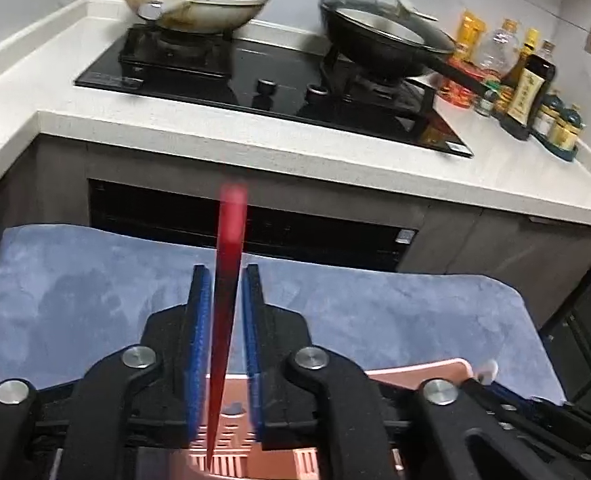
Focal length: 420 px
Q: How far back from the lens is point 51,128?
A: approx. 53.0 centimetres
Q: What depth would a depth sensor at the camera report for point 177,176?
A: approx. 62.4 centimetres
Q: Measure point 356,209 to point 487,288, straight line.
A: approx. 26.0 centimetres
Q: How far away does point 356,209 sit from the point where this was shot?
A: approx. 70.6 centimetres
